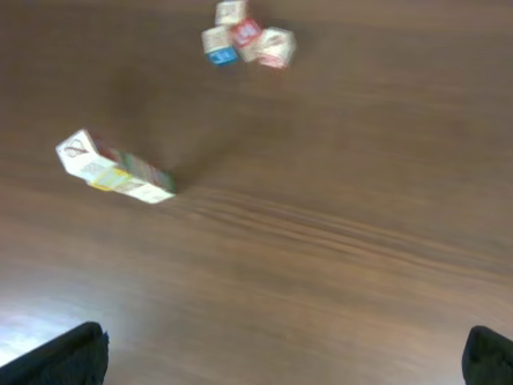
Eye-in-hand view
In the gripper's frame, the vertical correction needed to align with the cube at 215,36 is 71 millimeters up.
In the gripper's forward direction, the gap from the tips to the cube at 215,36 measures 430 millimeters.
